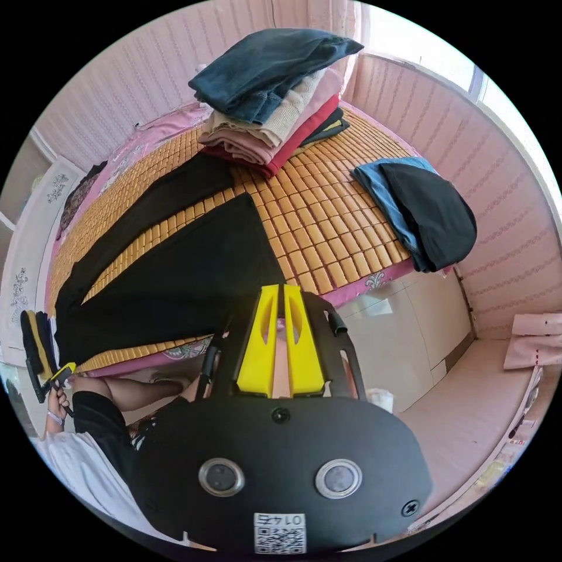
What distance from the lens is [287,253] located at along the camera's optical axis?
27.9 centimetres

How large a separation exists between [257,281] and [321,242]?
0.13 metres

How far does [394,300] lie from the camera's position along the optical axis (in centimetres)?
78.1

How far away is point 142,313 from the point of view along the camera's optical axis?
0.27m

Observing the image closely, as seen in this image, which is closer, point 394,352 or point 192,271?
point 192,271

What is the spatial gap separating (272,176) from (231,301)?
0.28 metres

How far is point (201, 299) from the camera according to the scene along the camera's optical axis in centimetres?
26.5

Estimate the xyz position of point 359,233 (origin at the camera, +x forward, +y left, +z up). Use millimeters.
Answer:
(275, -145, 97)

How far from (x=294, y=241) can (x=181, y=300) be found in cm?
23.3

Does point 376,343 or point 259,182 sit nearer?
point 259,182

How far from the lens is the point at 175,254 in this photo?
0.29m

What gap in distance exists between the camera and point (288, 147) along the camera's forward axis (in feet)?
0.91

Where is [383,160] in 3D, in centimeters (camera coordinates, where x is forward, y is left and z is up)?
(27.4, -24.2, 29.7)

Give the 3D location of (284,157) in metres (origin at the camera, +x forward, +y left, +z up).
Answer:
(0.290, -0.006, 0.276)

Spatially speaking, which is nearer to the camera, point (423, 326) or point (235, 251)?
point (235, 251)

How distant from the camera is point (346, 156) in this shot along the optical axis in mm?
341

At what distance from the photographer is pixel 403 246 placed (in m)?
0.26

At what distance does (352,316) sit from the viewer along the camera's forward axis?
780 millimetres

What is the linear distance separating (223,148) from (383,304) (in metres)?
0.94

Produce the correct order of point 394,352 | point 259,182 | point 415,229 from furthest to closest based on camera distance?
point 394,352, point 259,182, point 415,229

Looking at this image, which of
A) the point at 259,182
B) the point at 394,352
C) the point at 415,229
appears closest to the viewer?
the point at 415,229

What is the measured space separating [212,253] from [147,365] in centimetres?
30.3

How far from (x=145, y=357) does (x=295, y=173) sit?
0.53 m
